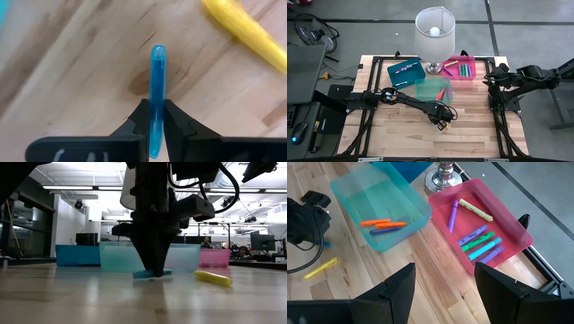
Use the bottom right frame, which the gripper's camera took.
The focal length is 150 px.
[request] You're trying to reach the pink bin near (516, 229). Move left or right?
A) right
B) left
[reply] A) right
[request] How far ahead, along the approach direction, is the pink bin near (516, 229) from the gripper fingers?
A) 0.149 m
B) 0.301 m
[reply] B) 0.301 m
